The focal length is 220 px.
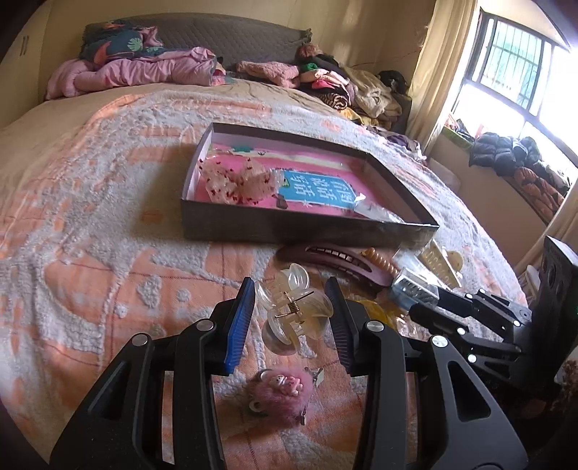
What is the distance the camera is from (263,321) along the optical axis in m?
0.143

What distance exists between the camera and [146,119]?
0.367 meters

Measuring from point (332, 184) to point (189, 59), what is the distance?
114.2 cm

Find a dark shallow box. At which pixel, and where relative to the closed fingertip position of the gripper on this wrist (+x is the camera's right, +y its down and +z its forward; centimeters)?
[307,231], offset (1.7, -3.3, 6.5)

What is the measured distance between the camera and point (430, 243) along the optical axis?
0.242 meters

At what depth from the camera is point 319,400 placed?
0.112 m

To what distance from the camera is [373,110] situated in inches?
58.90

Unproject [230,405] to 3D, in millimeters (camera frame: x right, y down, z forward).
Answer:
(-33, 100, 95)

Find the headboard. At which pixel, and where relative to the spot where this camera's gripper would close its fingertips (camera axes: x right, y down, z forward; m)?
[265, 42], offset (-0.199, -1.661, 1.283)

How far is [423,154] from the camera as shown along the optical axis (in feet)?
5.002

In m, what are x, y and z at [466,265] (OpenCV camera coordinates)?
(0.286, 0.056, 0.269)

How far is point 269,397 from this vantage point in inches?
3.52

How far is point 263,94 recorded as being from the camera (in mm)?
920

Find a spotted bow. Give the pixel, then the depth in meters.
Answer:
(235,181), 0.204 meters

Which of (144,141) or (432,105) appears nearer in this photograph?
(144,141)

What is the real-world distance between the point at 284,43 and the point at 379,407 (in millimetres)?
2220

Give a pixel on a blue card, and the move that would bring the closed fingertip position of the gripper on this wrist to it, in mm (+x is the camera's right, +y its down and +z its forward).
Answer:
(318,192), offset (39, -84, 152)

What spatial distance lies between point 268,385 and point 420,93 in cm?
213.1

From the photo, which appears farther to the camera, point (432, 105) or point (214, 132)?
point (432, 105)

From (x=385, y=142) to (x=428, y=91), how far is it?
4.080ft

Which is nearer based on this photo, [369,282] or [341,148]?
[369,282]

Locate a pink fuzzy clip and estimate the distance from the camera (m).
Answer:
(280, 392), 0.090 m
